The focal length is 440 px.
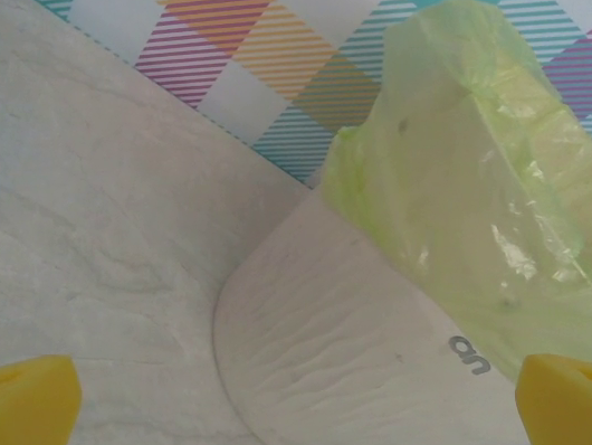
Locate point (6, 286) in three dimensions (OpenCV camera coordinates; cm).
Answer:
(-21.1, 4.7, 31.6)

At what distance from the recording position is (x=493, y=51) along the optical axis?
0.217m

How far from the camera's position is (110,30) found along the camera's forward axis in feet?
1.626

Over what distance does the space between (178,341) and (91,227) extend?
0.124 m

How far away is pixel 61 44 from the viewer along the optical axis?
45.8cm

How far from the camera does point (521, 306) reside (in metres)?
0.188

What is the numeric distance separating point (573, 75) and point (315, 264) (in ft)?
1.242

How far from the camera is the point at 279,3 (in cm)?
45.2

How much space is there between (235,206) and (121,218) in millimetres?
134

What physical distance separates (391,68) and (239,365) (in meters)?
0.251

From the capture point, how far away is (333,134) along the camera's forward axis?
55.5 cm

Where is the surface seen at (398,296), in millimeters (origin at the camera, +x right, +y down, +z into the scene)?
(54, 39, 232)

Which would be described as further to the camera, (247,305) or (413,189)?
(247,305)

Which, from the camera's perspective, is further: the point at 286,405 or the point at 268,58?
the point at 268,58

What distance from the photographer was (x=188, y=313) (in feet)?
1.298

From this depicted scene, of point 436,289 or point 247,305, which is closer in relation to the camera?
point 436,289

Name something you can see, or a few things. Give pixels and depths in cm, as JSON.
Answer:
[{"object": "yellow-green bag", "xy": [502, 200], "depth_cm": 18.3}]

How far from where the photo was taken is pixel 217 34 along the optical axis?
0.483 metres
